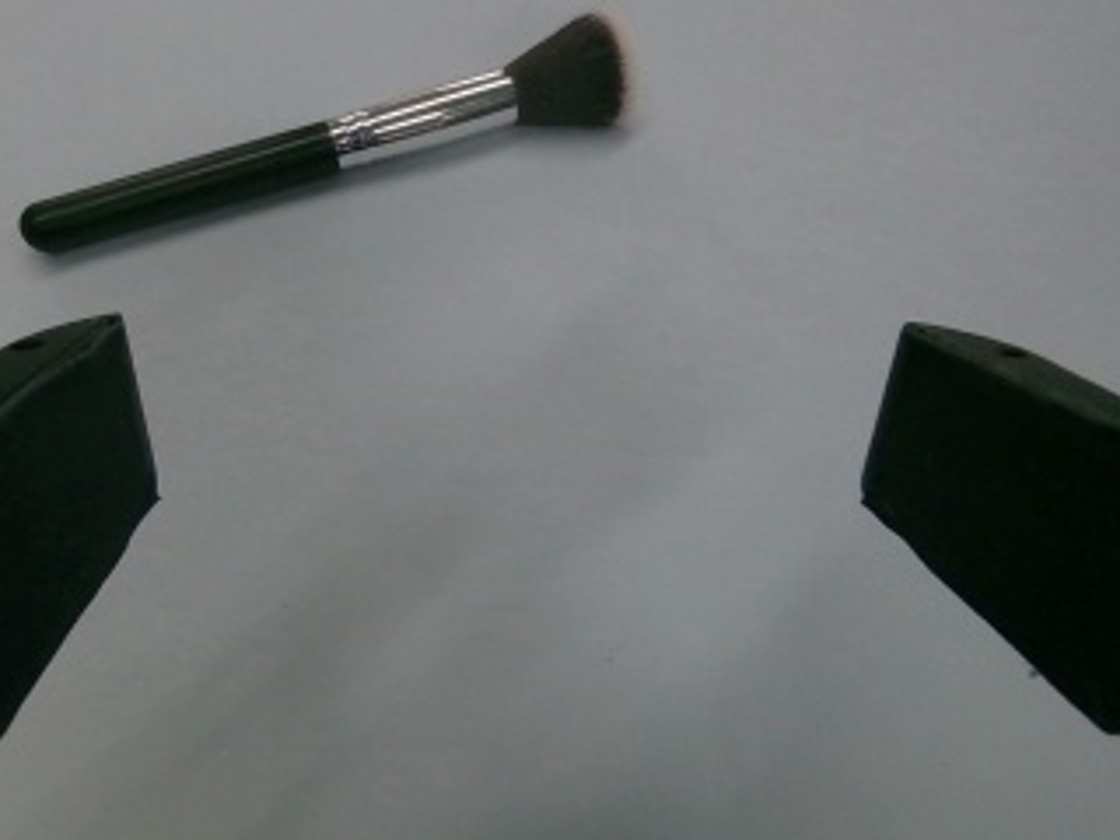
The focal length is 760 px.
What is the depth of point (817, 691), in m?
0.15
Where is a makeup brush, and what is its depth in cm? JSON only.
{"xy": [561, 89], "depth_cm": 18.6}
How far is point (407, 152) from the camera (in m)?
0.19
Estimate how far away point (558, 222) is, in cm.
18.4
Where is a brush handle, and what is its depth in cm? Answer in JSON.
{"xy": [271, 166], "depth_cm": 17.8}
